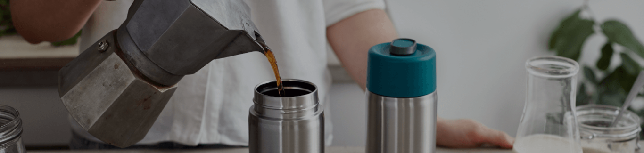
- Out of the teal lid and the point at column 195, row 7, which one is the farther away?
- the teal lid
- Distance of the point at column 457, row 128 from the lens?
- 0.877 meters
- Which of the two, the point at column 265, row 120 or the point at column 566, row 91, is further from the camera?
- the point at column 566, row 91
